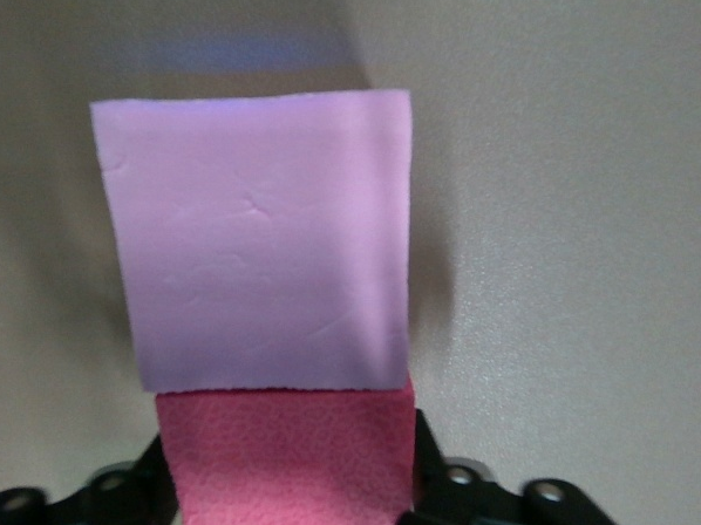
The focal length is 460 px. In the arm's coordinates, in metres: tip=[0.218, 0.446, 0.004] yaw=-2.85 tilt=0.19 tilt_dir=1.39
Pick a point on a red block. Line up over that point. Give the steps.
Red block: pixel (291, 468)
Where the gripper would land: (301, 409)
Offset right in the picture ≈ 0.007 m (measured in the arm's xy plane; from this camera angle, the point appears left of the landing spot)
Offset up in the picture ≈ 0.026 m (measured in the arm's xy plane; from this camera angle, the point appears below the landing spot)
Picture right, in the arm's axes = (cos(yaw), sin(yaw)) = (cos(-2.85), sin(-2.85)) = (-0.958, -0.287)
Picture up, in the arm's axes = (-sin(yaw), cos(yaw)) = (0.287, -0.958)
Move = offset right × picture right + offset up × picture up = 0.007 × (-0.958, -0.287) + 0.026 × (0.287, -0.958) = (0.001, -0.027) m
New position = tip + move = (0.218, 0.446) + (0.001, -0.027) = (0.219, 0.419) m
Length of the move = √(0.001² + (-0.027)²) = 0.027 m
Lined up already (within 0.02 m)? 0.027 ≥ 0.02, so no
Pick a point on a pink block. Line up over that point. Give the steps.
Pink block: pixel (263, 239)
Where the gripper would land: (301, 409)
Offset right in the picture ≈ 0.003 m
Offset up in the picture ≈ 0.082 m
Picture right, in the arm's axes = (cos(yaw), sin(yaw)) = (cos(-2.85), sin(-2.85)) = (-0.958, -0.287)
Picture up, in the arm's axes = (-sin(yaw), cos(yaw)) = (0.287, -0.958)
Move = offset right × picture right + offset up × picture up = 0.003 × (-0.958, -0.287) + 0.082 × (0.287, -0.958) = (0.021, -0.079) m
New position = tip + move = (0.218, 0.446) + (0.021, -0.079) = (0.239, 0.367) m
Length of the move = √(0.021² + (-0.079)²) = 0.082 m
Lined up already (within 0.02 m)? 0.082 ≥ 0.02, so no
